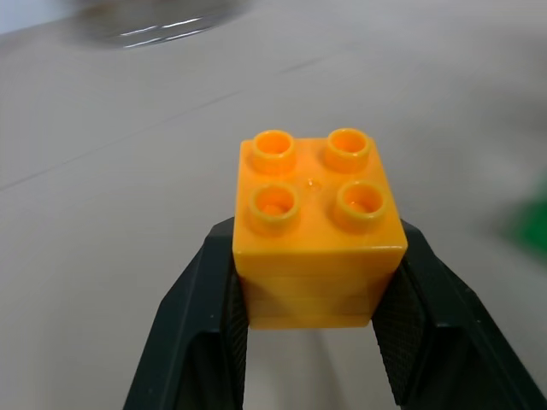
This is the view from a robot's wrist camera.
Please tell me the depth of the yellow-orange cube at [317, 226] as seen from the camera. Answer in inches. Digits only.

2.6

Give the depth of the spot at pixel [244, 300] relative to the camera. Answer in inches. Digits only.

3.0

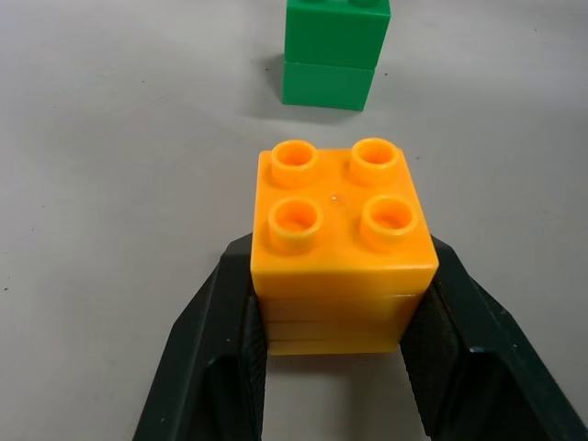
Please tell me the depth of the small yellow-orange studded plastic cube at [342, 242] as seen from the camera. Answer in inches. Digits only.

2.7

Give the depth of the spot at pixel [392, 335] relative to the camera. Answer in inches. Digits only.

3.2

